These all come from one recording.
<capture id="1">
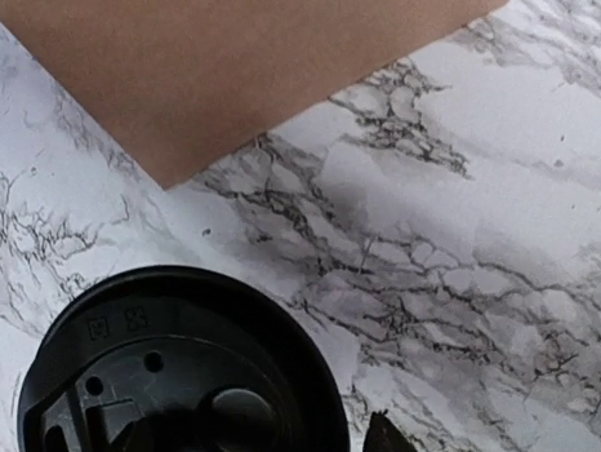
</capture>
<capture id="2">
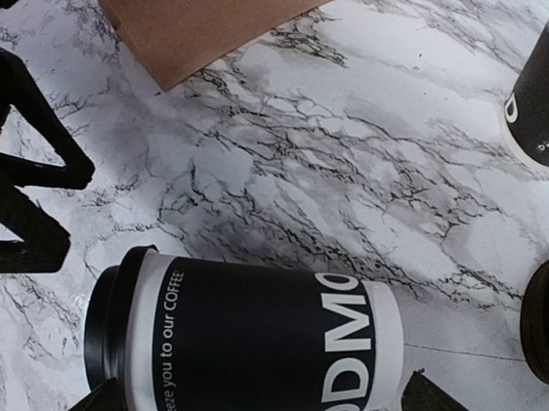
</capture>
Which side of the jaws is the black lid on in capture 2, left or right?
right

